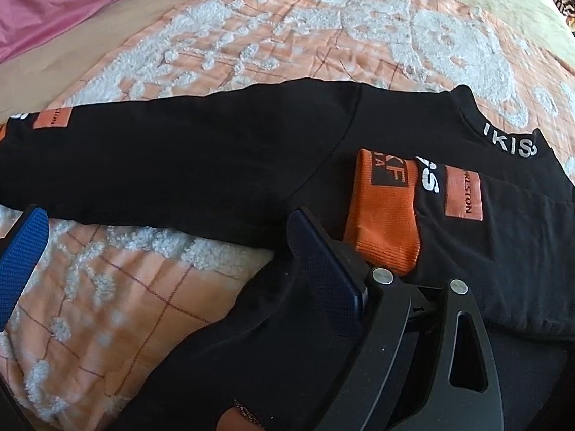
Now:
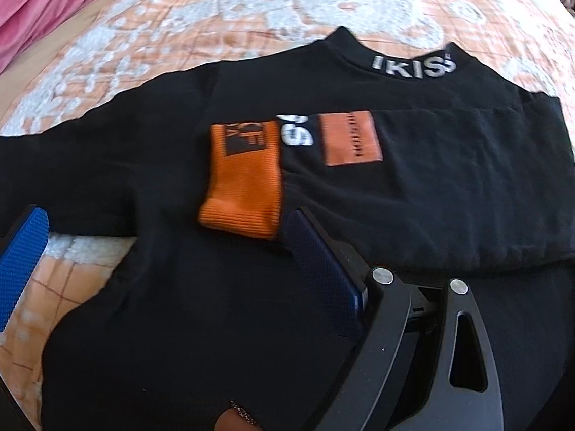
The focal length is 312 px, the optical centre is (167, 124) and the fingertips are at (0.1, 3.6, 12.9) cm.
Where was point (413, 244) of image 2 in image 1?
[493, 300]
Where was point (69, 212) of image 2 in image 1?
[182, 206]
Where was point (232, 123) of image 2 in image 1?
[379, 153]
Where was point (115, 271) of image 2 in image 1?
[250, 287]
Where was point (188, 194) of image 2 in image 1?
[327, 214]
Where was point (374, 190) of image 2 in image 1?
[475, 246]
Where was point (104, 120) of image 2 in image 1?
[237, 109]
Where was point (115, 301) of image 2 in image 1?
[256, 321]
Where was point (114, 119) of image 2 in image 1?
[248, 112]
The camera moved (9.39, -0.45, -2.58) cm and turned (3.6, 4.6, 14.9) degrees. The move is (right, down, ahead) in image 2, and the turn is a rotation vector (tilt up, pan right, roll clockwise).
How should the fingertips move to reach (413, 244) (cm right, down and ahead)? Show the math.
Same point in image 1: (493, 300)
Lens distortion: too large to triangulate
Depth by eye ~ 12.5 cm
Right of the camera ~ 13.9 cm
Down from the camera ~ 6.8 cm
From the fingertips = (right, down, depth) - fingertips = (13.9, 6.8, 12.5) - (0.1, 3.6, 12.9) = (13.8, 3.2, -0.4) cm
Is that point where the fingertips would close? no
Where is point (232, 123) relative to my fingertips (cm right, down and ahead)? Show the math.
Same point in image 1: (379, 153)
Lens distortion: too large to triangulate
Depth by eye ~ 22.9 cm
Right of the camera = (x - centre x) * depth / focal length = (232 - 167) * 22.9 / 312 = 4.8 cm
Down from the camera = (y - centre y) * depth / focal length = (123 - 124) * 22.9 / 312 = -0.1 cm
From the fingertips = (right, down, depth) - fingertips = (4.8, -0.1, 22.9) - (0.1, 3.6, 12.9) = (4.7, -3.7, 10.0) cm
Is that point where the fingertips would close? no
